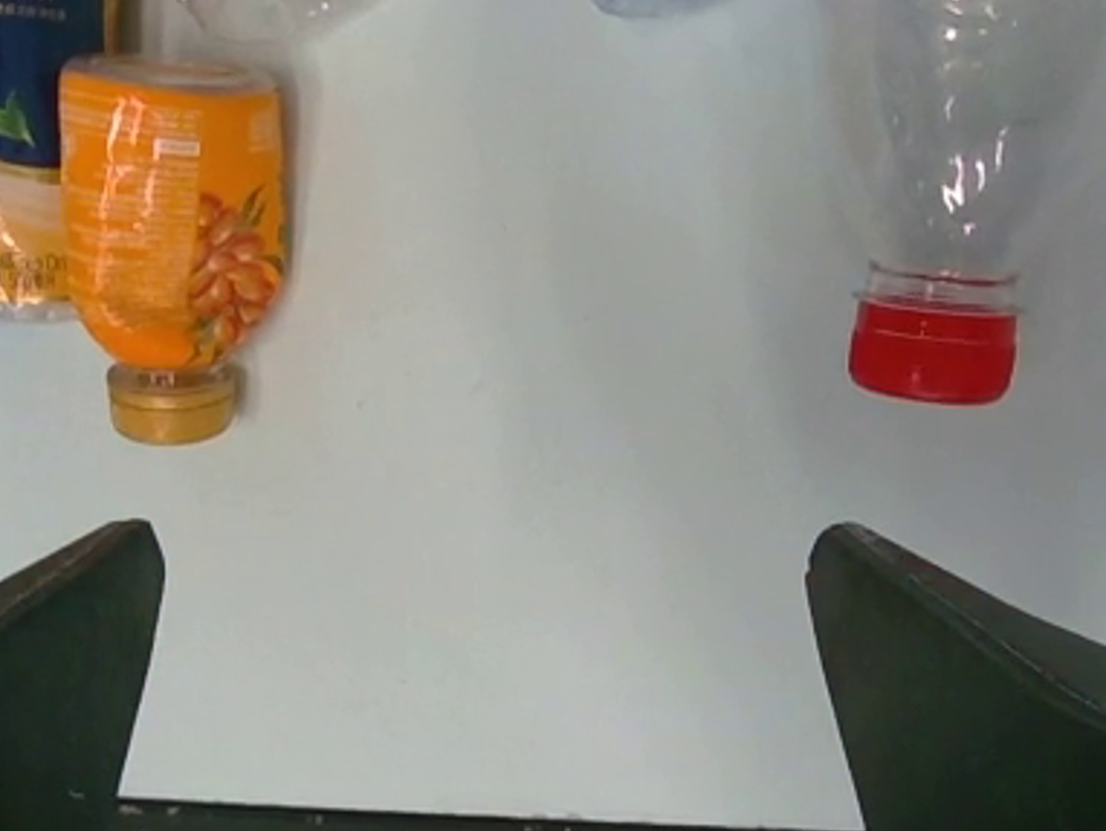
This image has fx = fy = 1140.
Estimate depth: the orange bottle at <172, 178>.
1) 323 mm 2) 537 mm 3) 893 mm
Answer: 1
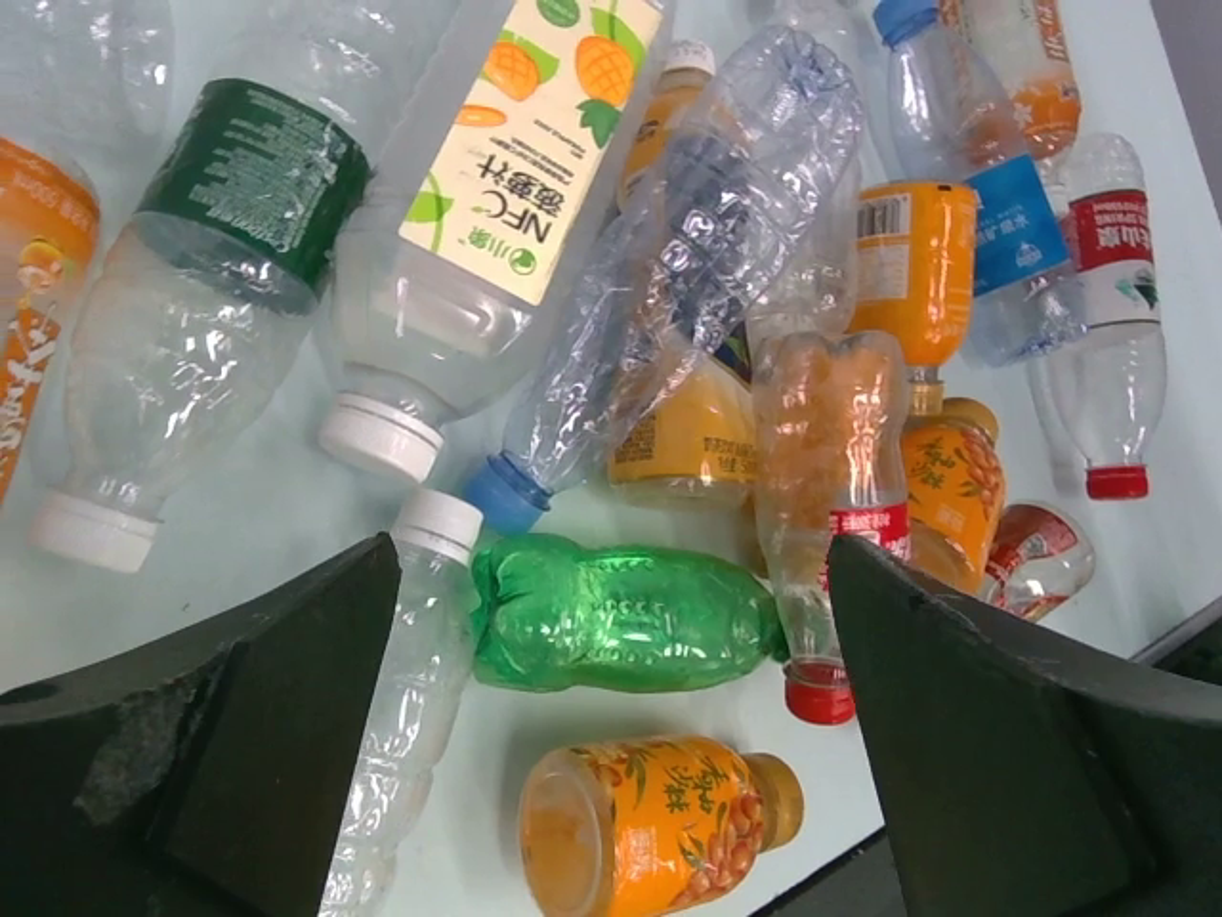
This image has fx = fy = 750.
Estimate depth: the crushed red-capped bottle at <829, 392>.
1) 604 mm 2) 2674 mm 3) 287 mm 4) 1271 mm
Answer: 3
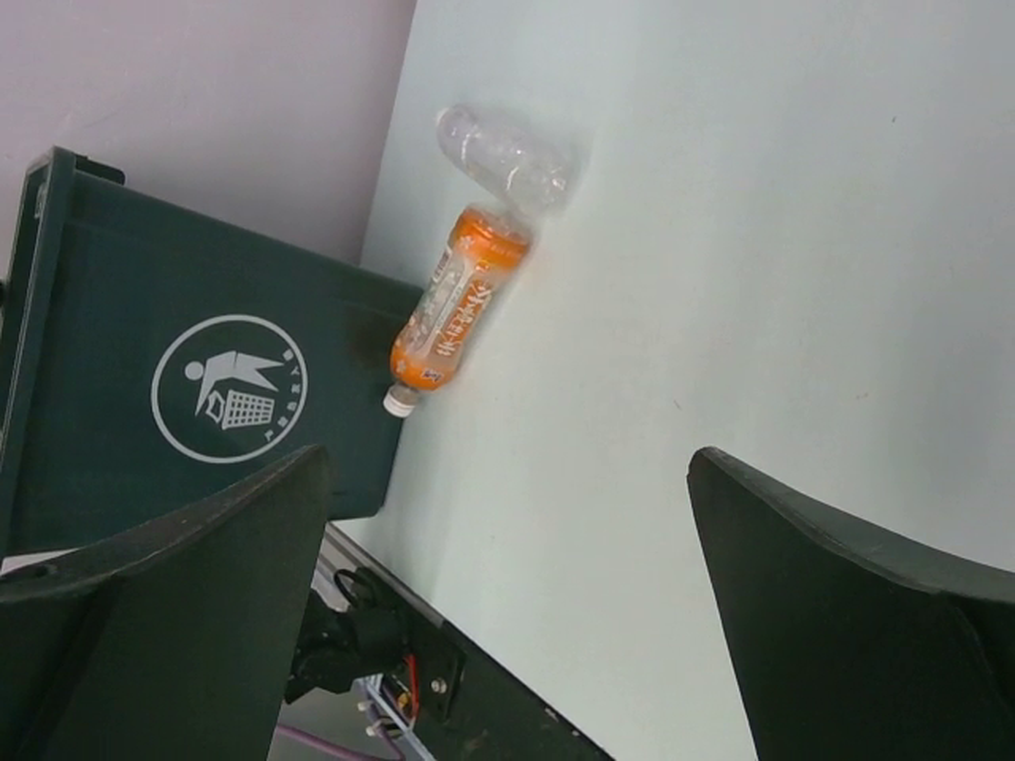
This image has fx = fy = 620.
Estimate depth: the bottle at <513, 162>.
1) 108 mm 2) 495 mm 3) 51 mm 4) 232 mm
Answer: 2
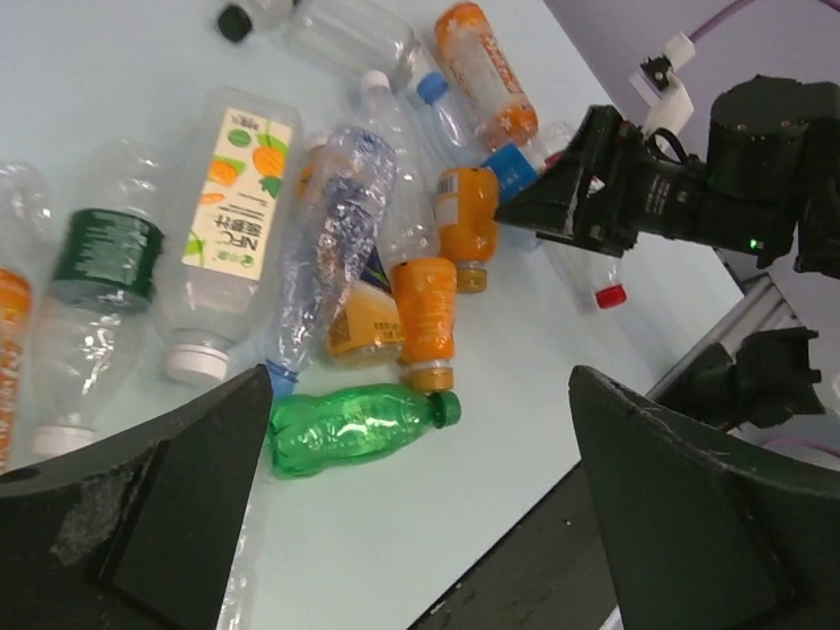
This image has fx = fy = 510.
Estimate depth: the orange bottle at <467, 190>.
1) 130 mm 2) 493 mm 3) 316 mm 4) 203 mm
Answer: 2
